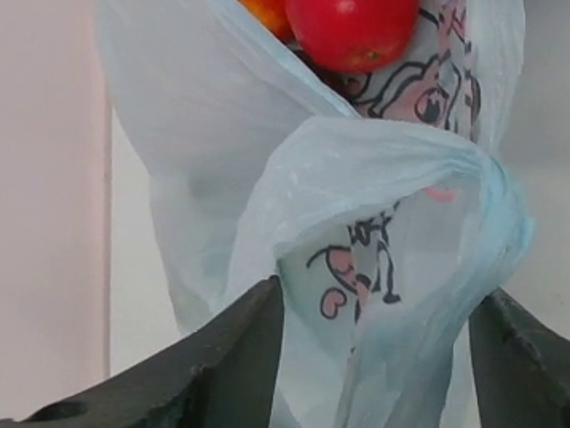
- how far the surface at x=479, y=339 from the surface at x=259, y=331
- 51 mm.
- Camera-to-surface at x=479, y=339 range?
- 139 mm.
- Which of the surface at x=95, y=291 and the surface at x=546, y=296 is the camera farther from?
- The surface at x=95, y=291.
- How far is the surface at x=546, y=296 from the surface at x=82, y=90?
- 467 mm.
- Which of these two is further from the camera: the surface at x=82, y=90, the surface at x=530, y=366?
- The surface at x=82, y=90.
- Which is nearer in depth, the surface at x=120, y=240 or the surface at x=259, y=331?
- The surface at x=259, y=331.
